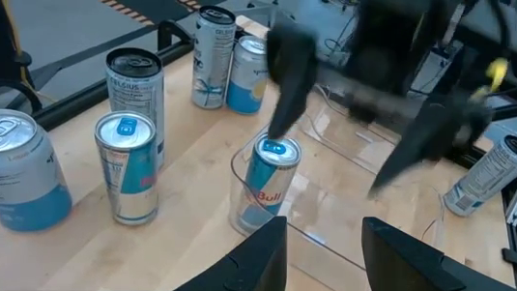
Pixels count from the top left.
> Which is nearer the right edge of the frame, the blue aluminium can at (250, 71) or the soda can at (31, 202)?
the blue aluminium can
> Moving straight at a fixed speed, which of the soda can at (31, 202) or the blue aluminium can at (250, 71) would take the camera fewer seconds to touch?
the soda can
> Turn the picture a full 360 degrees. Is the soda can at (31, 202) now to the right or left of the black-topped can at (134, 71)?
left
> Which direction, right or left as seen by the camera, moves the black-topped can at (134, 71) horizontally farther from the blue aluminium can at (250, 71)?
left
